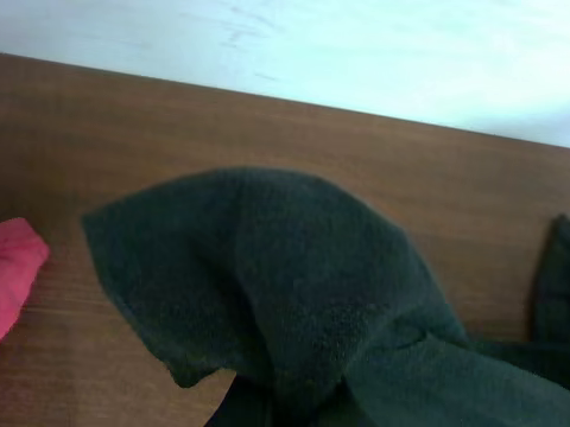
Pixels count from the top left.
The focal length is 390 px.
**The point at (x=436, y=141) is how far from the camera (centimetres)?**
The point at (x=436, y=141) sits about 45.4 cm away.

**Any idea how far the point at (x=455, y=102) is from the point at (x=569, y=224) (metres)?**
About 0.188 m, straight-line.

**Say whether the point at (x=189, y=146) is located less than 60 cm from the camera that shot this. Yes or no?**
Yes.

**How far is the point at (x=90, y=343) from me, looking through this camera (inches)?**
11.3 in from the camera.

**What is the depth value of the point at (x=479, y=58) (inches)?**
It's 14.8 in away.

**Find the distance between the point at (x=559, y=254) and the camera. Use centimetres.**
Looks like 39.7 cm.

